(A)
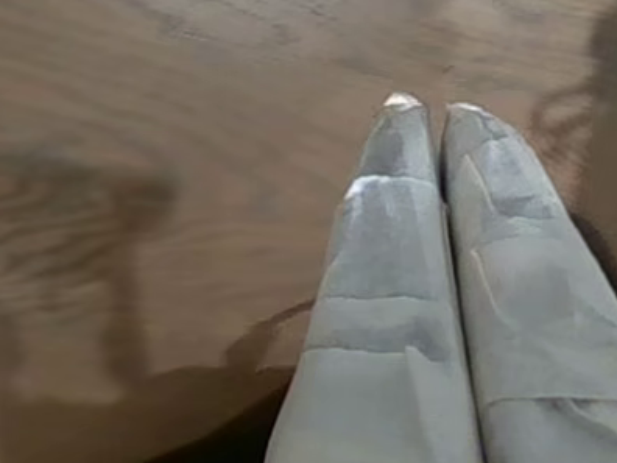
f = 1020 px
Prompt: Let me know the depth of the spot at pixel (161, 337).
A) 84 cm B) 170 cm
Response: A

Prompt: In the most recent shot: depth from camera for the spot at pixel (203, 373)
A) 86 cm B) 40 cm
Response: A

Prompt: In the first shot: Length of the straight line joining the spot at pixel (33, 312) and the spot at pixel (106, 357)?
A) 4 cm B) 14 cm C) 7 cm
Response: C

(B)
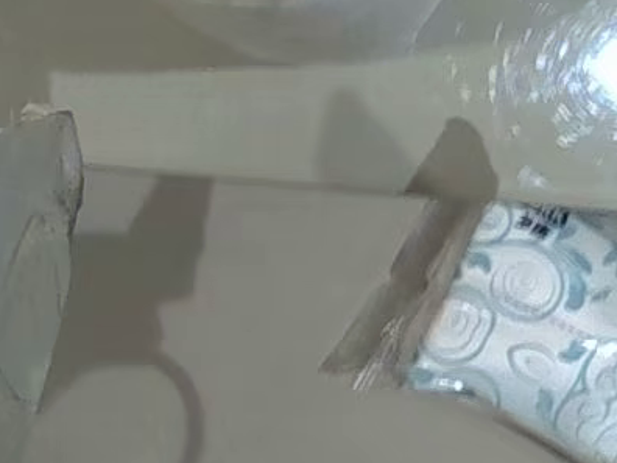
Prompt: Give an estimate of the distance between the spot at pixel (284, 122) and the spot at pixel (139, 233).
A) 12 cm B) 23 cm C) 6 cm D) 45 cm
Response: B

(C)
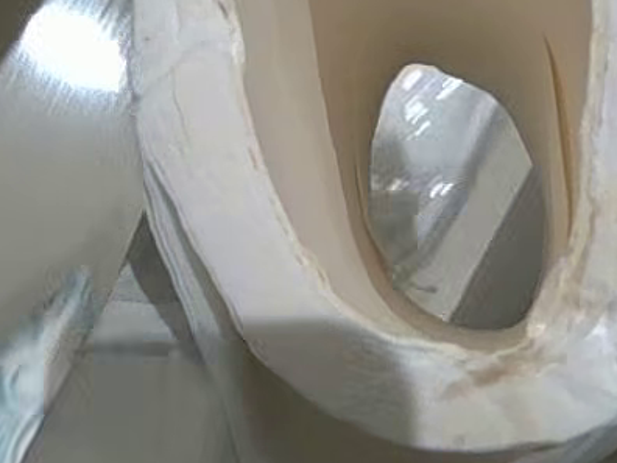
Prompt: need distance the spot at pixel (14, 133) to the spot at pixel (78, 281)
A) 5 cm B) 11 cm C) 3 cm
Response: A

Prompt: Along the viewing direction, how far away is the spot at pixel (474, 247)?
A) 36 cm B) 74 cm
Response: A

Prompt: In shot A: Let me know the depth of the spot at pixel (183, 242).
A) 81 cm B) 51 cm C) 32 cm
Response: A

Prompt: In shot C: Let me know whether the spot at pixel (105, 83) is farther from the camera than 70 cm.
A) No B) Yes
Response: A

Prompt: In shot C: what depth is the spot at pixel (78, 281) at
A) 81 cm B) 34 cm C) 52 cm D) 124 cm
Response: B

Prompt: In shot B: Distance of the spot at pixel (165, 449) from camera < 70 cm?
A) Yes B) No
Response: A

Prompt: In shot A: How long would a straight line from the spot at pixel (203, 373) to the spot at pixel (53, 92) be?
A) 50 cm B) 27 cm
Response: B

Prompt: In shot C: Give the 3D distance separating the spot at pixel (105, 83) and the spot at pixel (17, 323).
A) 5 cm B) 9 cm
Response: B

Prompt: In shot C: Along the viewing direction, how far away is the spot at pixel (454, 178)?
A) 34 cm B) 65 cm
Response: A

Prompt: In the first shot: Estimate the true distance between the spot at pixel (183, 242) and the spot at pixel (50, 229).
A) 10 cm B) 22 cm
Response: A

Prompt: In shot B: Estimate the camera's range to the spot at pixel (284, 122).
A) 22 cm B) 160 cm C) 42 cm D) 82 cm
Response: A

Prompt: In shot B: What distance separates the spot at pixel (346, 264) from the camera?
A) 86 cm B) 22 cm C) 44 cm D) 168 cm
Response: C

